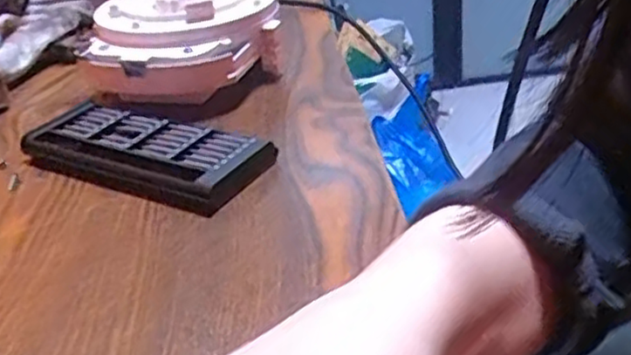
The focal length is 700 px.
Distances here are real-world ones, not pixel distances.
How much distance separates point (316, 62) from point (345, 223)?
22.6cm

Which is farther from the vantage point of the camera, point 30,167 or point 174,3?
point 174,3

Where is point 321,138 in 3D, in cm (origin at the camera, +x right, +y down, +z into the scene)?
(0.4, -2.5, 44.2)

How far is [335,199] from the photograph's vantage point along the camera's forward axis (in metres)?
0.379

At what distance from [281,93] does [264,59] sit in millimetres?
34

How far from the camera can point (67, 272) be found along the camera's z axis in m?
0.344

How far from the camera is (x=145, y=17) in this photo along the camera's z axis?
493mm

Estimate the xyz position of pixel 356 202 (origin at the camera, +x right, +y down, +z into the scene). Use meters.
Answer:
(0.022, 0.013, 0.374)

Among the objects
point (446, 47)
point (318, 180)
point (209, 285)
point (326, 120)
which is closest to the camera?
point (209, 285)

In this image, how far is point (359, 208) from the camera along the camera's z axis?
1.212ft

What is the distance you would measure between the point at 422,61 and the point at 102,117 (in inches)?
57.37

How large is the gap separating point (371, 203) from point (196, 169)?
0.099 metres

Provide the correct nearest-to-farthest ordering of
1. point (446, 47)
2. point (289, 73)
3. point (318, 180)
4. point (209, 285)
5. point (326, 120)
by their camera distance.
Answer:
1. point (209, 285)
2. point (318, 180)
3. point (326, 120)
4. point (289, 73)
5. point (446, 47)

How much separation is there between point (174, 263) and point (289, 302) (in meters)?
0.065

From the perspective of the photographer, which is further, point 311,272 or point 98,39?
point 98,39

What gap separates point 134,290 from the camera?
325mm

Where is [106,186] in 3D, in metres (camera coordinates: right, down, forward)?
(-0.124, 0.005, 0.412)

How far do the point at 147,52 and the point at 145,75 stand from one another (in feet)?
0.055

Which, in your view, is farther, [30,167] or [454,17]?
[454,17]

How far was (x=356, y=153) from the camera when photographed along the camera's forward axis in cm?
42.2

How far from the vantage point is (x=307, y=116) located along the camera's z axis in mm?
470

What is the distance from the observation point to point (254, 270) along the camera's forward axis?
333mm

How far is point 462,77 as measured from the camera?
6.475 ft
